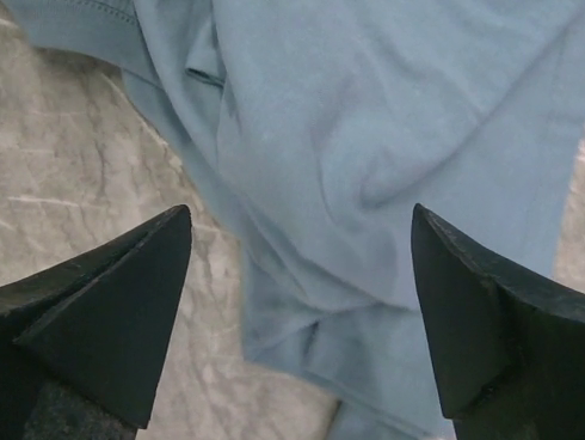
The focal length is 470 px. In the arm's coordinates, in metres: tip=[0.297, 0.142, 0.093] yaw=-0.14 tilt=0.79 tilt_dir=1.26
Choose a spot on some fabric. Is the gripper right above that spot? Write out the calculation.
Fabric: at (442, 22)
Where the gripper would land: (294, 210)
Gap right in the image ≈ 0.073 m
Gap up in the image ≈ 0.074 m
Image right, in the arm's axes = (cos(yaw), sin(yaw)) = (cos(-0.14), sin(-0.14)) = (0.990, -0.140)
Image up, in the arm's axes = (-sin(yaw), cos(yaw)) = (0.140, 0.990)
Move = gap right · image right + gap up · image up = 0.073 · (0.990, -0.140) + 0.074 · (0.140, 0.990) = (0.083, 0.063) m
Goal = tip + move = (0.297, 0.142) + (0.083, 0.063) = (0.380, 0.205) m
Distance to move = √(0.083² + 0.063²) = 0.104 m
Lined up (within 0.02 m)? 0.104 ≥ 0.02, so no
